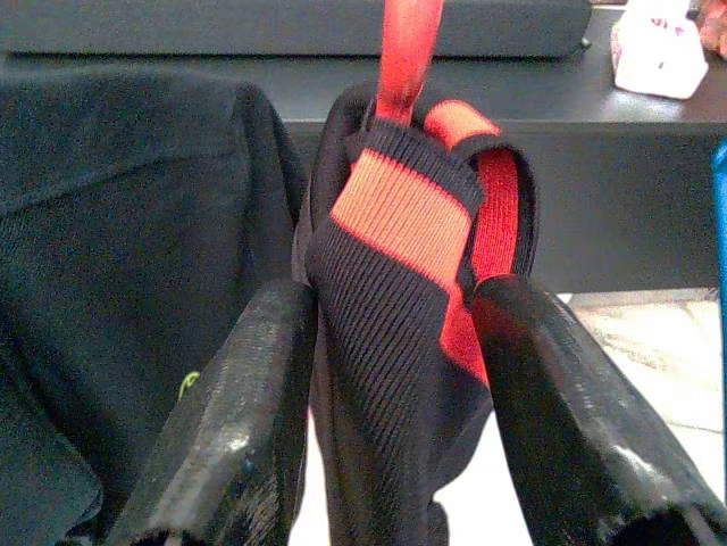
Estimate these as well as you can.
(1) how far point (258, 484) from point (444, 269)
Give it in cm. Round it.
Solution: ~5 centimetres.
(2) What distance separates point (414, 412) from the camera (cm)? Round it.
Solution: ~8 centimetres.
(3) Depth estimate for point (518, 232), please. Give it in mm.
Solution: ~115 millimetres.
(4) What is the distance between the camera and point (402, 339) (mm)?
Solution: ~80 millimetres.
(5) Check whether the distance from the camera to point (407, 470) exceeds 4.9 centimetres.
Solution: Yes.
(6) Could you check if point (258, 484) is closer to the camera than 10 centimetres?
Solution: Yes.
